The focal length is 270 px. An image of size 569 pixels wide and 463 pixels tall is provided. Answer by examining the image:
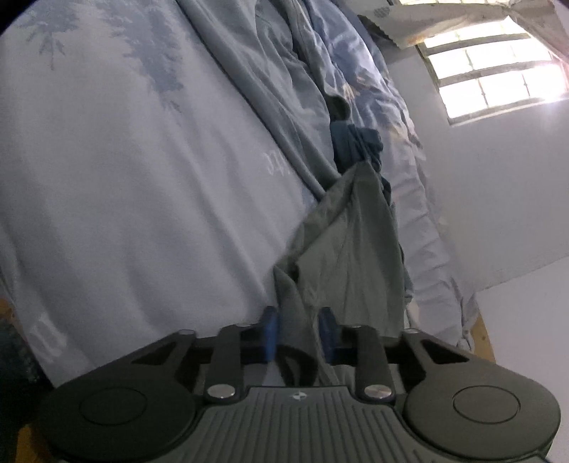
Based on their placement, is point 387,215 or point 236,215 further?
point 387,215

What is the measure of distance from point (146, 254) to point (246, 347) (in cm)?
6.1

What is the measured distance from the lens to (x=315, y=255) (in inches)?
8.68

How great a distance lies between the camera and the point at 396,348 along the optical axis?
0.087 m

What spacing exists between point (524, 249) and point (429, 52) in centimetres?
140.5

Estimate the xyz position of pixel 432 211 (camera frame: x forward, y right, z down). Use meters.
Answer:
(1.141, 0.635, -0.177)

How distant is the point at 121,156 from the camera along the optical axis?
0.097 metres

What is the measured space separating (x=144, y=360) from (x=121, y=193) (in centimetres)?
7.1

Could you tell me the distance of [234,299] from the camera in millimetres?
146

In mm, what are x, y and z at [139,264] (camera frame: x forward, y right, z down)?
(102, -69, 7)

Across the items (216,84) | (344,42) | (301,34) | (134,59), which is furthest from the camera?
(344,42)

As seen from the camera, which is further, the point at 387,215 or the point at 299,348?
the point at 387,215

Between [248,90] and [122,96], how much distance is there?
136 millimetres

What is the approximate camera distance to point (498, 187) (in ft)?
4.048

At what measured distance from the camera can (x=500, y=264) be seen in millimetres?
1446

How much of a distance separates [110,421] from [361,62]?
1086 millimetres

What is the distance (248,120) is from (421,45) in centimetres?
147.7

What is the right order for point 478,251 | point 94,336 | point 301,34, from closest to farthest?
point 94,336 < point 301,34 < point 478,251

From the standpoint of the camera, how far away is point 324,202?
292 millimetres

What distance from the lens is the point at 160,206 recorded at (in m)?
0.114

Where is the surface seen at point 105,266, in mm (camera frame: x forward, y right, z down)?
(89, -80, 7)

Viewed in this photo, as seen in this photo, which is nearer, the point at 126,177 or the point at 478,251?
the point at 126,177

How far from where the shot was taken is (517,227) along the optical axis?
51.02 inches
